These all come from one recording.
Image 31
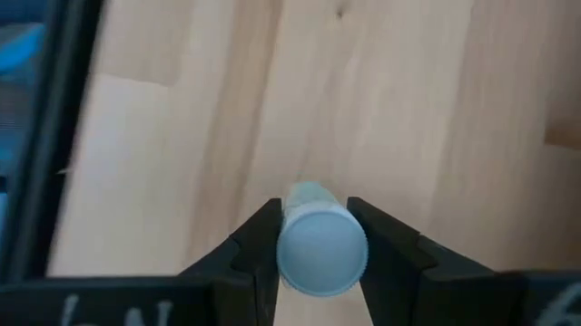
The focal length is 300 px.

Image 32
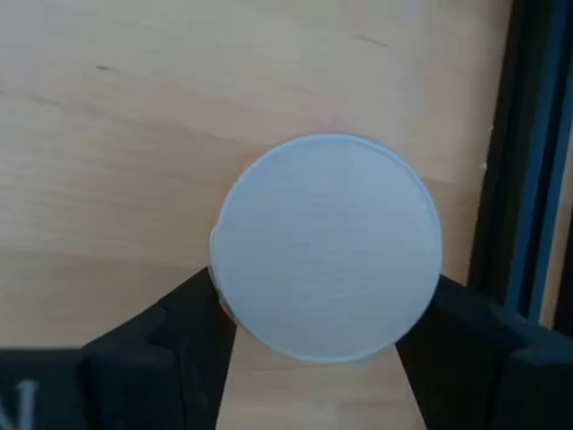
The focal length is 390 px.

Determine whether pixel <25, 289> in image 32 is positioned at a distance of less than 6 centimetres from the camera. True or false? false
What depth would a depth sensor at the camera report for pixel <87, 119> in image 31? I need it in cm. 15.9
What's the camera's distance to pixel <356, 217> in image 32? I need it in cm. 7.6
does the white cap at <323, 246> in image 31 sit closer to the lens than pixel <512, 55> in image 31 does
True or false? true
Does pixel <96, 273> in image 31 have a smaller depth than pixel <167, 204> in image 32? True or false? false
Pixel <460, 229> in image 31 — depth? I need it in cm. 14.5
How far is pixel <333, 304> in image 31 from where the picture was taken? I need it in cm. 14.8
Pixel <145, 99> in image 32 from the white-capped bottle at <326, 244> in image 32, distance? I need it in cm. 8.5
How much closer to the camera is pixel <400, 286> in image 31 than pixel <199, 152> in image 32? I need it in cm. 6.2
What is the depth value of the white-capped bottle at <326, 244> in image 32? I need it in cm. 7.5
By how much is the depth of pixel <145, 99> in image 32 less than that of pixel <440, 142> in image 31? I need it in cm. 2.1
